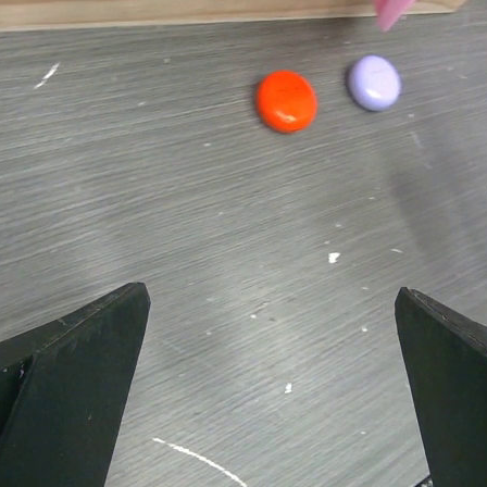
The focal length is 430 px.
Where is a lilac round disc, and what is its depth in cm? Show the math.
Position in the image: (374, 77)
Edges: (374, 55), (374, 110)
Apparent size = 110 − 55 = 55 px
True size ≈ 4.7 cm
Depth = focal length × true size / apparent size = 430 × 4.7 / 55 = 36.7 cm
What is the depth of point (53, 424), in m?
0.09
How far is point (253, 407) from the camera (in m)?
0.29
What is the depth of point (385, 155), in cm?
38.2
